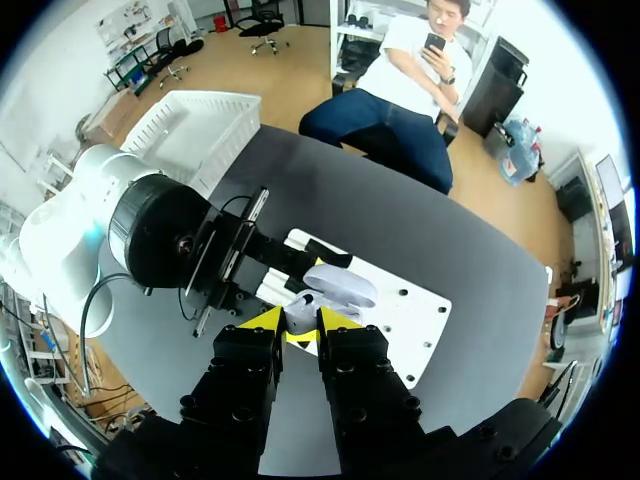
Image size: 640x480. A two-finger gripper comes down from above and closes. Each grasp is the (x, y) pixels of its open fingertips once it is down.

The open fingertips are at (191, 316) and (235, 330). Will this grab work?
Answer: Yes

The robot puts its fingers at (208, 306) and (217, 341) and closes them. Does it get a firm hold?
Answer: Yes

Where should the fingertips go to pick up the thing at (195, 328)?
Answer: [[200, 321], [224, 327]]

